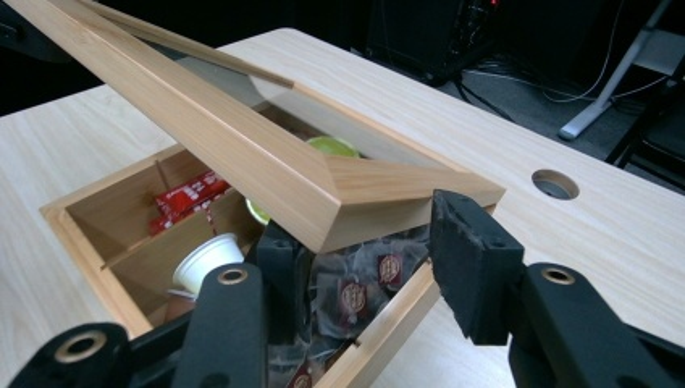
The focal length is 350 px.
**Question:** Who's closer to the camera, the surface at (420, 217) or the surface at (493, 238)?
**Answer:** Checking the surface at (420, 217) against the surface at (493, 238), the one with less depth is the surface at (493, 238).

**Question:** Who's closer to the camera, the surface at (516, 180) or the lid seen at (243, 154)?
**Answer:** Checking the surface at (516, 180) against the lid seen at (243, 154), the one with less depth is the lid seen at (243, 154).

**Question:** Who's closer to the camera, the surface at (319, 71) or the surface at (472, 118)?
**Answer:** Checking the surface at (319, 71) against the surface at (472, 118), the one with less depth is the surface at (472, 118).

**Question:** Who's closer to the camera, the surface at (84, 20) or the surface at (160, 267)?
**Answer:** Checking the surface at (84, 20) against the surface at (160, 267), the one with less depth is the surface at (84, 20).

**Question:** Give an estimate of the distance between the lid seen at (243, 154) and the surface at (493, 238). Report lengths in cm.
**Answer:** The surface at (493, 238) lies at a distance from the lid seen at (243, 154) of about 6.0 cm.

